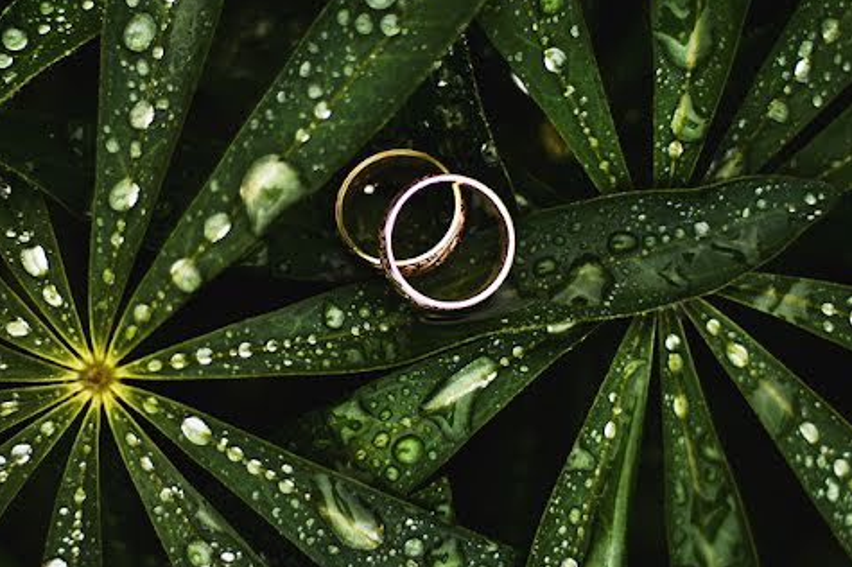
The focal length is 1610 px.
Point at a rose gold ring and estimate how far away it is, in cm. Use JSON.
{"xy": [397, 264], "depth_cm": 24.6}
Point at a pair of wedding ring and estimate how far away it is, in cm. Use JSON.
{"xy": [442, 244], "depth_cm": 24.7}
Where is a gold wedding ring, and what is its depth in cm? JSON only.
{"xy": [420, 257], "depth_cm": 24.7}
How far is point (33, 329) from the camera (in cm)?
26.0
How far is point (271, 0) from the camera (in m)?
0.30
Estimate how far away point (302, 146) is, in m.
0.24
